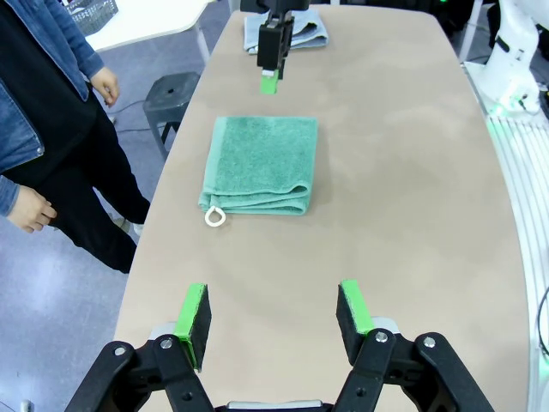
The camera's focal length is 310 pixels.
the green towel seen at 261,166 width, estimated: 17.1 cm
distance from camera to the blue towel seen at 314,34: 62.3 cm
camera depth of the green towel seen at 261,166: 49.4 cm
